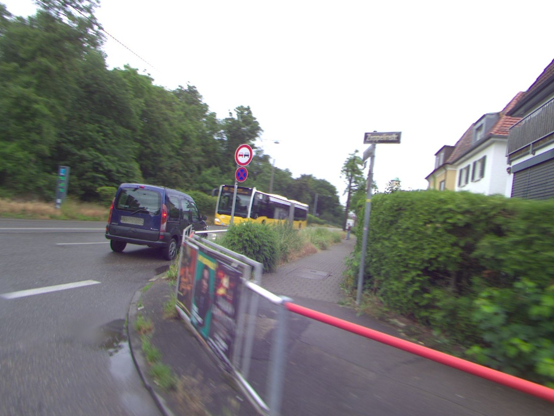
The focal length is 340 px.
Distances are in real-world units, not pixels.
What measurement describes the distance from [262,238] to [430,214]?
168 inches

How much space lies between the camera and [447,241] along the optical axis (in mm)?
4456

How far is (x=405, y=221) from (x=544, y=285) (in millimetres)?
2040

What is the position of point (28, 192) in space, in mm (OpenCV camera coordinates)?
(-14589, -853, 20540)

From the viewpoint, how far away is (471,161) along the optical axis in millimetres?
23798

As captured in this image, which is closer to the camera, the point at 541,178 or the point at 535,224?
the point at 535,224

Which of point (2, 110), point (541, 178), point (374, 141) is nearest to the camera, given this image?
point (374, 141)

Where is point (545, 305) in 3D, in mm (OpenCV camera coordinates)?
(2700, 945, 3334)

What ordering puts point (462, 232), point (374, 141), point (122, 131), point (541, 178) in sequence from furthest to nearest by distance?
point (122, 131) → point (541, 178) → point (374, 141) → point (462, 232)

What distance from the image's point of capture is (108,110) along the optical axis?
26.7 meters

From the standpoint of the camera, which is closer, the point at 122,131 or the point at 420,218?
the point at 420,218

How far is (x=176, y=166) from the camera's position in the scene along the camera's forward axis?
34.8 metres

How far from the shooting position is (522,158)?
10.4m

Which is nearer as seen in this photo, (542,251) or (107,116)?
(542,251)

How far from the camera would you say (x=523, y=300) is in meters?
3.59

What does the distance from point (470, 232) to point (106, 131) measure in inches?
1062

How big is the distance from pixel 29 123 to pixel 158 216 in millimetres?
16514

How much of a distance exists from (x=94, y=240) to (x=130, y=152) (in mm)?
17982

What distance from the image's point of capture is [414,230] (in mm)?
4966

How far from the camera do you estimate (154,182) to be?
110 feet

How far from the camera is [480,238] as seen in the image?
416 cm

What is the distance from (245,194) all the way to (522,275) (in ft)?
63.1

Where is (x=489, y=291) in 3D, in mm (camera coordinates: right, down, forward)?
(2414, 914, 3788)
